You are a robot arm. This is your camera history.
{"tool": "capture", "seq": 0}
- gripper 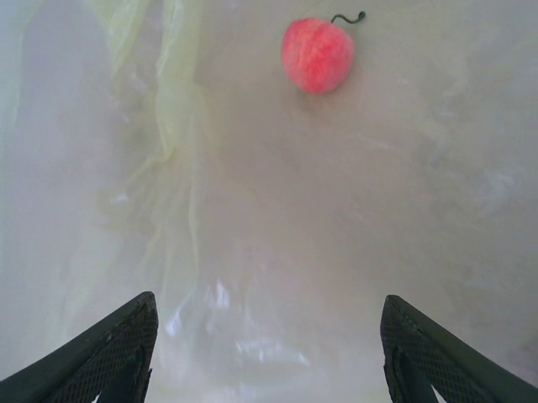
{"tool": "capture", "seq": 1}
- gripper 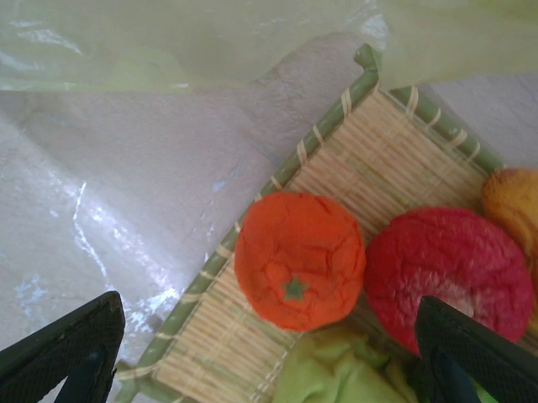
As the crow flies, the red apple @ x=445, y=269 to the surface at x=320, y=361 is 7 centimeters.
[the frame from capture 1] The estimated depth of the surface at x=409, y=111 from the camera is 16 centimeters.
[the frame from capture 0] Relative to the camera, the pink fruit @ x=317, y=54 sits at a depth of 19 centimeters.
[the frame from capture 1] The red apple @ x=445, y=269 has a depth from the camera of 12 centimeters.
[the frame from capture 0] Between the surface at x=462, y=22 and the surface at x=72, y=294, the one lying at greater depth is the surface at x=72, y=294.
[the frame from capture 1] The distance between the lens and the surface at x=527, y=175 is 15 centimeters.
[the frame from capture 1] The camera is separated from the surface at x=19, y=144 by 19 centimeters.
